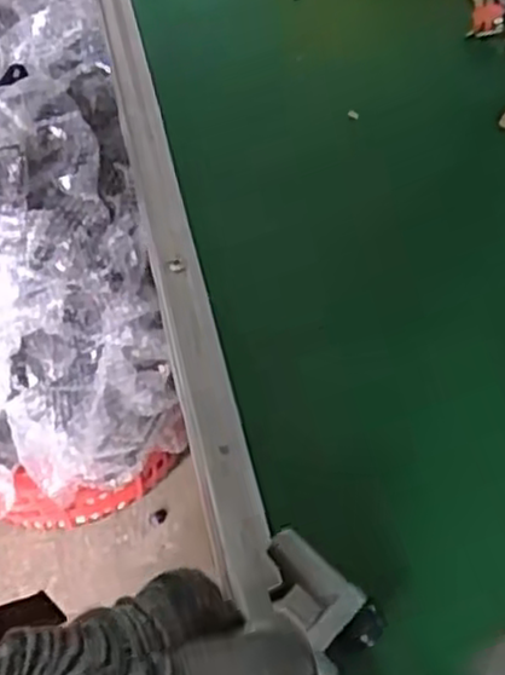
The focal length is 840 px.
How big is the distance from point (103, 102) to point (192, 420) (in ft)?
1.723

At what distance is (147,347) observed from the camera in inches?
29.59

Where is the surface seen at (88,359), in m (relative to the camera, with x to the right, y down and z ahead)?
(-0.145, 0.019, 0.745)

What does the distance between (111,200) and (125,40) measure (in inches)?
11.98

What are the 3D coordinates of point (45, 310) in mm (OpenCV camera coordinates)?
(-168, -23, 676)

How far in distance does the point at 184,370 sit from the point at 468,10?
0.281 m

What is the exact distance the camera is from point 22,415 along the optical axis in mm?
736

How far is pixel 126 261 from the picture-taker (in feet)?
2.433

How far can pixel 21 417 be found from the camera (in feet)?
2.423

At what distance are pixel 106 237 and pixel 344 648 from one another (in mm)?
527

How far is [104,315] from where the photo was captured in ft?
2.407

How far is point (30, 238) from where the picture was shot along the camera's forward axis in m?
0.681

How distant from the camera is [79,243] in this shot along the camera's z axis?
2.344ft

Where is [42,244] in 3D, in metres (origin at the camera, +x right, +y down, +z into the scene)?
(-0.175, -0.078, 0.692)

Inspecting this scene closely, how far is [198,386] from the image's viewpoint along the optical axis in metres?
0.351

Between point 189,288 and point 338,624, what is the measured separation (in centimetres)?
16.0

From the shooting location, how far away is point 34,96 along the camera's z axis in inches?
27.19
